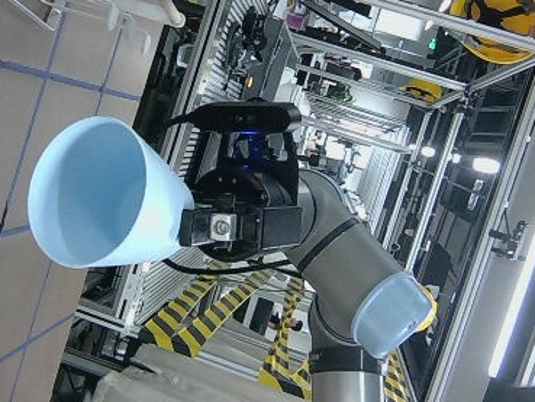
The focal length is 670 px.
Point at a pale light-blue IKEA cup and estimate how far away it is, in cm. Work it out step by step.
Pixel: (108, 202)
Edge pixels: (30, 196), (185, 186)
Span in pixels = √((185 - 30)² + (196 - 186)²) = 155 px
True span ≈ 8.7 cm
Distance = focal length × true span / span in pixels = 670 × 8.7 / 155 = 37.6 cm
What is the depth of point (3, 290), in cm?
104.4
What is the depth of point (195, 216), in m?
0.398
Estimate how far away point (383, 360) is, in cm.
66.5
